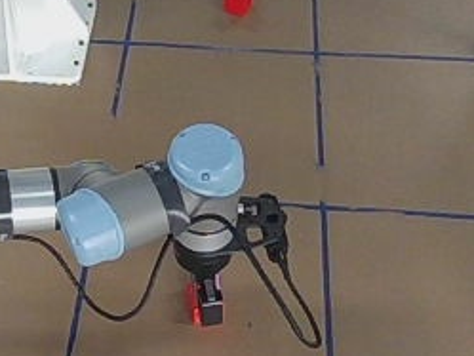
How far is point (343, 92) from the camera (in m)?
1.403
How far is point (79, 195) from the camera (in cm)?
69.9
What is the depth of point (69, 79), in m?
1.409
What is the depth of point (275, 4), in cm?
155.9
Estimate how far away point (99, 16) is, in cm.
153.5
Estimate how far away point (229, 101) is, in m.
1.392
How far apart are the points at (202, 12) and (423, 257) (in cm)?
73.7
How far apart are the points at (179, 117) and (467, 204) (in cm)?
55.1
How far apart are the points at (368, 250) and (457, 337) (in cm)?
19.9
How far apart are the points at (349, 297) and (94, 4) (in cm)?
86.5
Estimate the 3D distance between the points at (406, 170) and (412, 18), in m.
0.434
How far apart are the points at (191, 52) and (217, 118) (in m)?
0.197
